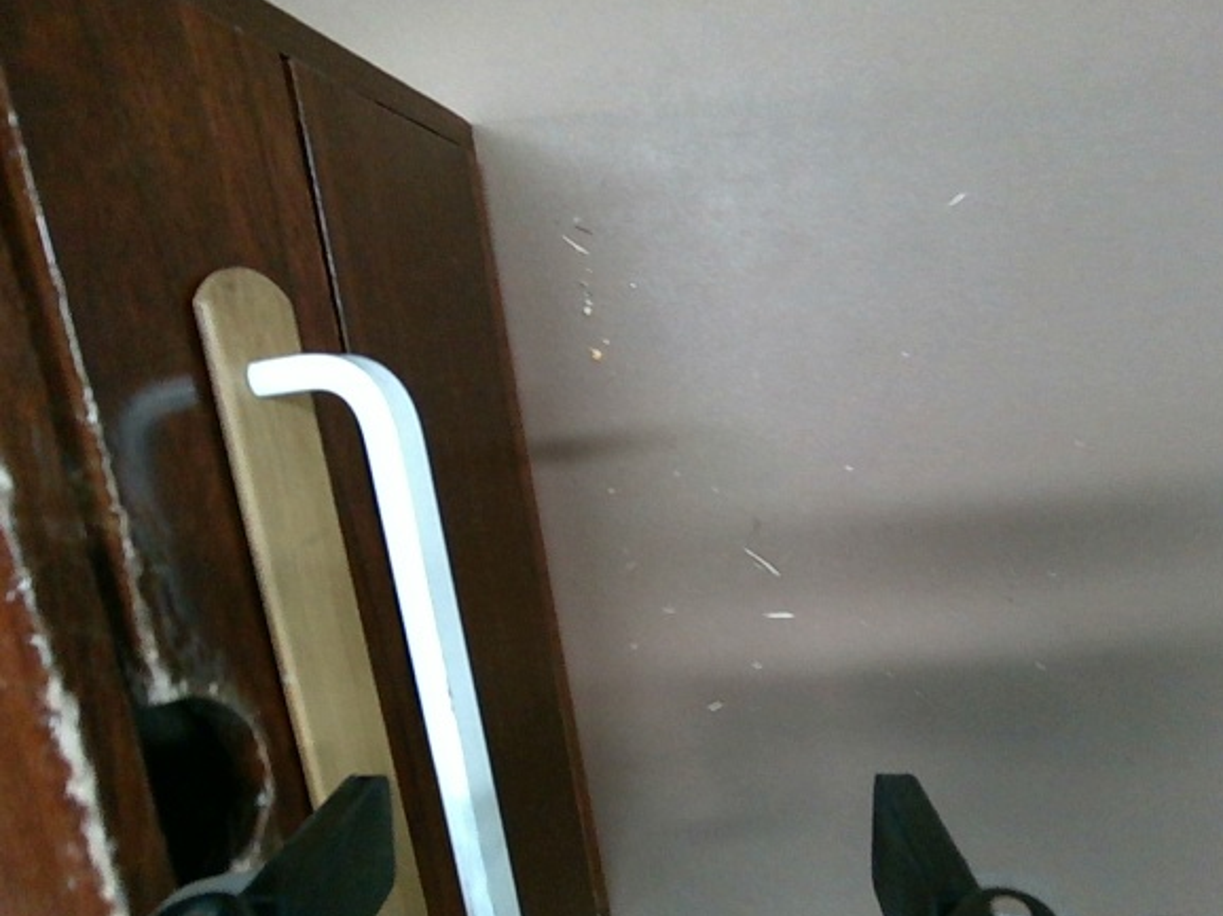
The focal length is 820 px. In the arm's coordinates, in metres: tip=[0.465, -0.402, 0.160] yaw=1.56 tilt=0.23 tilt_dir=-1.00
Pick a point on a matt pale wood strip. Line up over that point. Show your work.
Matt pale wood strip: pixel (246, 320)
Spot straight below the gripper: (738, 565)
Gap right in the image ≈ -0.090 m
Gap up in the image ≈ 0.097 m
Image right, in the arm's axes = (cos(yaw), sin(yaw)) = (cos(1.56), sin(1.56)) = (0.011, 1.000)
Image up, in the arm's axes = (-sin(yaw), cos(yaw)) = (-1.000, 0.011)
Move = gap right × image right + gap up × image up = -0.090 × (0.011, 1.000) + 0.097 × (-1.000, 0.011) = (-0.098, -0.089) m
Target = tip + move = (0.465, -0.402) + (-0.098, -0.089) = (0.367, -0.491) m
Length of the move = √((-0.098)² + (-0.089)²) = 0.132 m
Already lined up (within 0.02 m)? 0.132 ≥ 0.02, so no
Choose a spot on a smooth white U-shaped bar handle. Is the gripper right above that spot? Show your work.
Smooth white U-shaped bar handle: pixel (369, 388)
Spot straight below the gripper: (738, 565)
Gap right in the image ≈ -0.061 m
Gap up in the image ≈ 0.082 m
Image right, in the arm's axes = (cos(yaw), sin(yaw)) = (cos(1.56), sin(1.56)) = (0.011, 1.000)
Image up, in the arm's axes = (-sin(yaw), cos(yaw)) = (-1.000, 0.011)
Move = gap right × image right + gap up × image up = -0.061 × (0.011, 1.000) + 0.082 × (-1.000, 0.011) = (-0.083, -0.060) m
Target = tip + move = (0.465, -0.402) + (-0.083, -0.060) = (0.382, -0.462) m
Length of the move = √((-0.083)² + (-0.060)²) = 0.102 m
Lined up (within 0.02 m)? 0.102 ≥ 0.02, so no
